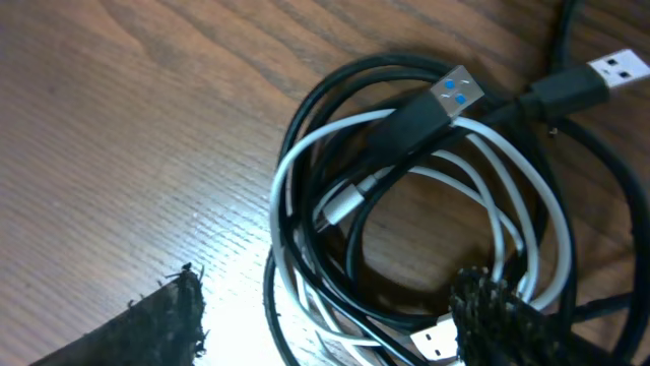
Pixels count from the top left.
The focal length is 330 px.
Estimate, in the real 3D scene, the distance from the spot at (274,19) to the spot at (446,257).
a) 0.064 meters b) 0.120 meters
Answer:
b) 0.120 meters
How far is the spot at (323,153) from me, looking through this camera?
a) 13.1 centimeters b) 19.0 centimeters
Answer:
a) 13.1 centimeters
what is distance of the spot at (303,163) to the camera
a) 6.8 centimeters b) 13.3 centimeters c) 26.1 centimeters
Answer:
b) 13.3 centimeters
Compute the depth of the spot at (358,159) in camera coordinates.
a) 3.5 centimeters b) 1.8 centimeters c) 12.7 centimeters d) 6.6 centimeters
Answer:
c) 12.7 centimeters
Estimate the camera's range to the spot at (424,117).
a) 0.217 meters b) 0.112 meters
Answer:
b) 0.112 meters
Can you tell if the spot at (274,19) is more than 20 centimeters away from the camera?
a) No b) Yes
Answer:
a) No
